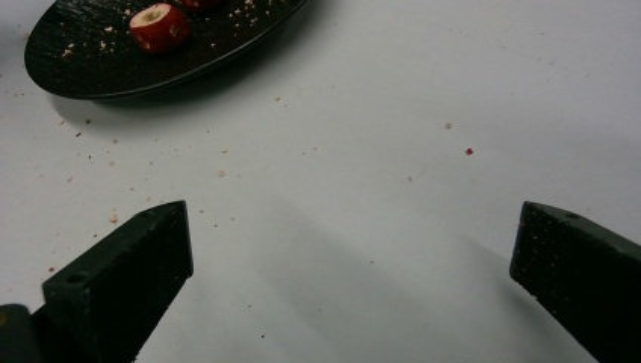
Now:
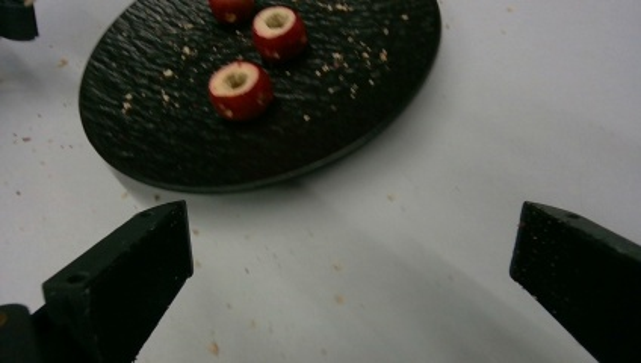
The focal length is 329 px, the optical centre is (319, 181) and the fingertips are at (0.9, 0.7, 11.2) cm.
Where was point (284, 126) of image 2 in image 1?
[194, 53]
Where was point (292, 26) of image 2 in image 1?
out of view
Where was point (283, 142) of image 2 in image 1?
[190, 63]
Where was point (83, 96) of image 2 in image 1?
[30, 45]
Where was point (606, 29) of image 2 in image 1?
out of view
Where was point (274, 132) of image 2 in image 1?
[185, 58]
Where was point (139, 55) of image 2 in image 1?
[86, 17]
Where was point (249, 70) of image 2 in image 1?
[164, 8]
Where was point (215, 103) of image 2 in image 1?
[134, 36]
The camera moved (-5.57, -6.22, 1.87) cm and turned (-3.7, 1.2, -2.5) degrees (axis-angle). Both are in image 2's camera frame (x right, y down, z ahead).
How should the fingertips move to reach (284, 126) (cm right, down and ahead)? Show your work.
Match in image 1: (194, 53)
Lens distortion: small
With the camera's turn undone = (194, 53) rotated by (3.7, -1.2, 2.5) degrees = (189, 21)
Shift in y = 21 - 126 = -105 px
Pixels from centre = 21 - 181 = -160 px
Depth = (focal length * move down - pixels from centre * move ahead) / shift = (329 * (-6.22) - (-160) * 1.87) / (-105) = (-2046.38 - (-299.2)) / (-105) = -1747.18 / (-105) = 16.6 cm
Right of the camera = (x - centre x) * depth / focal length = (284 - 319) * 16.6 / 329 = -1.8 cm
Down from the camera = (y - centre y) * depth / focal length = (126 - 181) * 16.6 / 329 = -2.8 cm
Offset = (right, down, depth) - fingertips = (-1.8, -2.8, 16.6) - (0.9, 0.7, 11.2) = (-2.7, -3.5, 5.4) cm
Is that point where the fingertips would close? no
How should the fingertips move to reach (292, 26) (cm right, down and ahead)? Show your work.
Match in image 1: out of view, so can't triangulate
Depth by eye ~ 17.8 cm
Right of the camera = (x - centre x) * depth / focal length = (292 - 319) * 17.8 / 329 = -1.5 cm
Down from the camera = (y - centre y) * depth / focal length = (26 - 181) * 17.8 / 329 = -8.4 cm
Offset = (right, down, depth) - fingertips = (-1.5, -8.4, 17.8) - (0.9, 0.7, 11.2) = (-2.4, -9.1, 6.6) cm
Is that point where the fingertips would close? no
